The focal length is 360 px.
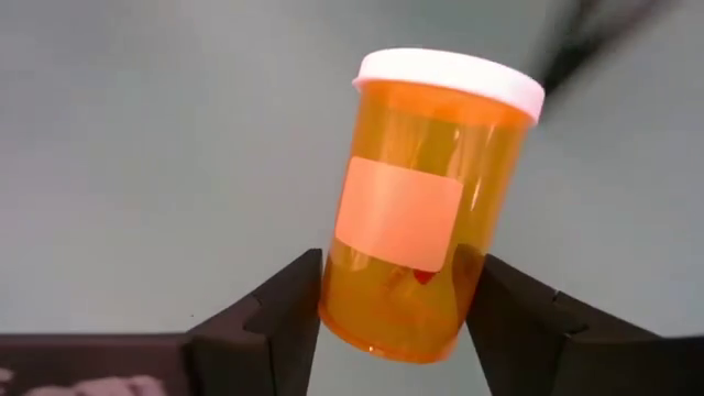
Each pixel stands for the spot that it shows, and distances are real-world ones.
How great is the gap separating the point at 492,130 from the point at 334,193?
0.119m

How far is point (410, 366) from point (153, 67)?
23.1cm

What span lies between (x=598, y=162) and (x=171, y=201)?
0.222m

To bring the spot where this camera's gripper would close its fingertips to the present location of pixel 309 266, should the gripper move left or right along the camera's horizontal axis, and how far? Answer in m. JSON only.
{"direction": "left", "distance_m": 0.021}

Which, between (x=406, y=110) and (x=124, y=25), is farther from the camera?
(x=124, y=25)

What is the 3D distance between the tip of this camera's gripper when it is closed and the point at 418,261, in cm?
3.5

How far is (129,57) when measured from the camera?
23.1cm

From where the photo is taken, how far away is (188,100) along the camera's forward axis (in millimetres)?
216

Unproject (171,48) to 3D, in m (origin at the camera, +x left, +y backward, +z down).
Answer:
(0.116, -0.227, -0.098)

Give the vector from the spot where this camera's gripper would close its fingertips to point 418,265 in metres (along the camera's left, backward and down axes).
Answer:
(-0.003, 0.034, -0.005)

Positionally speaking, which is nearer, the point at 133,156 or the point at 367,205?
the point at 367,205

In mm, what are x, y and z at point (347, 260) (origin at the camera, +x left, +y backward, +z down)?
(1, -82, 14)

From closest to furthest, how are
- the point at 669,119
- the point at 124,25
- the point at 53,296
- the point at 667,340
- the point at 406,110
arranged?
the point at 667,340
the point at 406,110
the point at 669,119
the point at 53,296
the point at 124,25

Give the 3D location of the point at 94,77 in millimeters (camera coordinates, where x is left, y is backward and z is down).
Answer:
(170, -233, -81)

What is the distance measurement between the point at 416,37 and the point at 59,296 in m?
0.249

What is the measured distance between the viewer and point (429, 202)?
74 millimetres

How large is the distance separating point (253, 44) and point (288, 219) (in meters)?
0.112

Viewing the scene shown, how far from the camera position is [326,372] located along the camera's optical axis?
0.546ft

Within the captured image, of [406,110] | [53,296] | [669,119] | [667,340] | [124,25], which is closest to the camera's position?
[667,340]

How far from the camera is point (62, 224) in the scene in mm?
211

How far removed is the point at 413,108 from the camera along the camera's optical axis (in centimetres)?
7.3

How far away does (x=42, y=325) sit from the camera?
0.651ft

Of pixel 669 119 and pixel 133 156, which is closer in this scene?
pixel 669 119

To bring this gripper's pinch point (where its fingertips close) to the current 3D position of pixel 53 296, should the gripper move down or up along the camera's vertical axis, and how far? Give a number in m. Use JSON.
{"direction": "down", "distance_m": 0.036}

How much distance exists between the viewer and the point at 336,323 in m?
0.083

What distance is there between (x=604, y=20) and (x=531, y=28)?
1.37 inches

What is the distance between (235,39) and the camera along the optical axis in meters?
0.220
